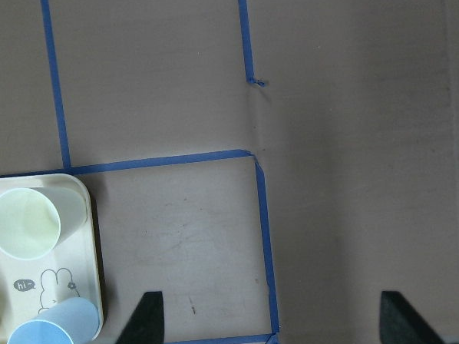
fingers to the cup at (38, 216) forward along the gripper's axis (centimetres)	29.1
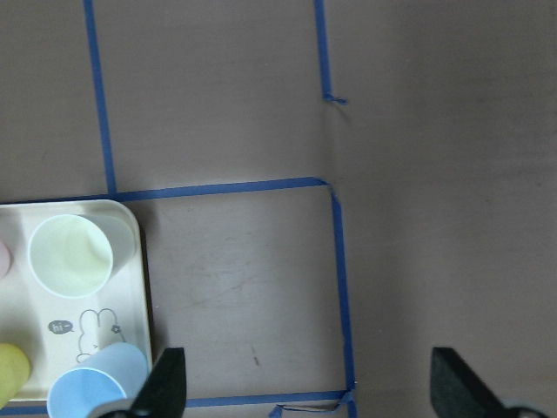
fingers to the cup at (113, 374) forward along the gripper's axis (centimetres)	20.2
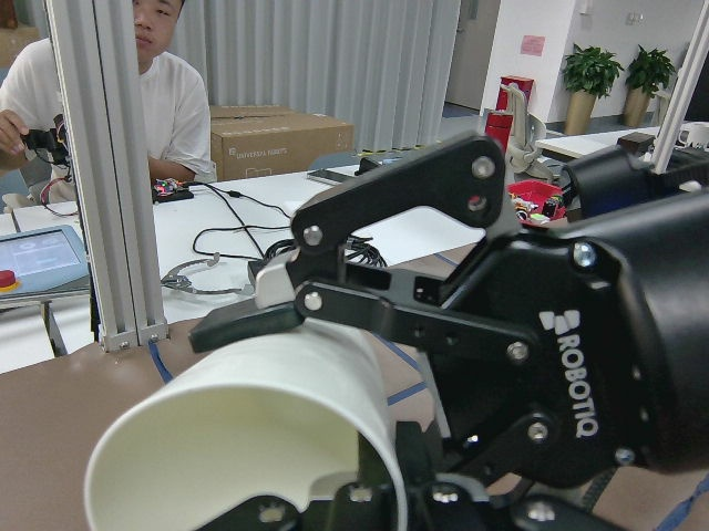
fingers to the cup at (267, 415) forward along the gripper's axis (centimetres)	3.7
